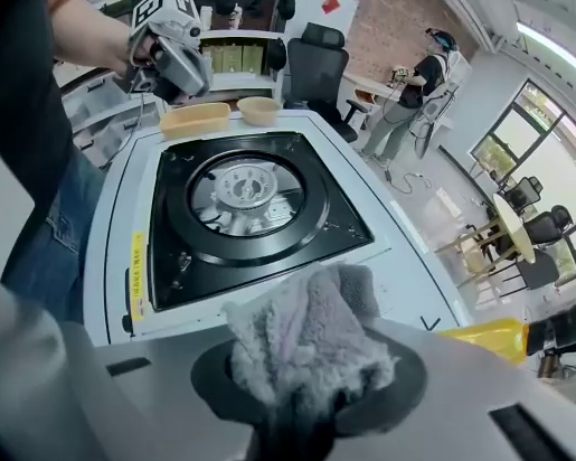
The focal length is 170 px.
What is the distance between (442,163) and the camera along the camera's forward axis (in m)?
2.401

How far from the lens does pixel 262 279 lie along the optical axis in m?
0.140

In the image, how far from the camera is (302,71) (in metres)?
1.040

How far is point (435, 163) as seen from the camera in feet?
7.544

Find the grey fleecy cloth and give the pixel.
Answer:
(304,345)

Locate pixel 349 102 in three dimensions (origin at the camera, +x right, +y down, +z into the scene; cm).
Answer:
(50.2, -111.6, 118.6)

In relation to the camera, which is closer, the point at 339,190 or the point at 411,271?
the point at 339,190

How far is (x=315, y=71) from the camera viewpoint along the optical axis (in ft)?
3.463

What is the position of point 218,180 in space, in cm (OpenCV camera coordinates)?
(-8.3, -5.8, 19.3)

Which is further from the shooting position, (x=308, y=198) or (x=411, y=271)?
(x=411, y=271)

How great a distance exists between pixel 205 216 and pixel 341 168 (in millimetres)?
311

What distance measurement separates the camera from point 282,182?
0.692ft

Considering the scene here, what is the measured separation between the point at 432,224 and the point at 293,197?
2.036 m

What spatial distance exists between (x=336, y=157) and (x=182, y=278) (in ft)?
1.289

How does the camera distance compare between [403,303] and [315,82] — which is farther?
[315,82]

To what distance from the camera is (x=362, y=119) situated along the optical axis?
191.1 centimetres

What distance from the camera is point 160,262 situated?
0.447 ft

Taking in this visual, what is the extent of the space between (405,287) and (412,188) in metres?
2.108
